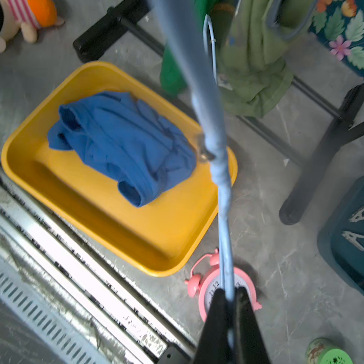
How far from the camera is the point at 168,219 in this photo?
0.475m

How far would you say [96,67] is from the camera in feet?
1.536

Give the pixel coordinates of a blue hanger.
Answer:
(223, 188)

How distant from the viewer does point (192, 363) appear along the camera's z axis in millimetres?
63

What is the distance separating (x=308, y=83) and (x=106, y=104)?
475mm

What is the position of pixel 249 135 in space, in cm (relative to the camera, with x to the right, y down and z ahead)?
(15.5, -9.9, 50.5)

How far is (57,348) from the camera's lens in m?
0.444

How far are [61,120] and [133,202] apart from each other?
7.19 inches

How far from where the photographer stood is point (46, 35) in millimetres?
560

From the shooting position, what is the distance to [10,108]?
1.739ft

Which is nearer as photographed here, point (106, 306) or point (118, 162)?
point (118, 162)

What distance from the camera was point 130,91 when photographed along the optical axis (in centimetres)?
48.0

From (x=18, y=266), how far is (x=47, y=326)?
0.108 metres

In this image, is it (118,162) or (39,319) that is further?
(39,319)

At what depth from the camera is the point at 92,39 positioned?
1.698ft

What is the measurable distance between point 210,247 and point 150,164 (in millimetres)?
192

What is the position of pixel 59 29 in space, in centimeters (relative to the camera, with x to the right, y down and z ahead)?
(-26.7, -32.0, 56.2)

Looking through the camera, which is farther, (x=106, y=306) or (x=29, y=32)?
(x=29, y=32)
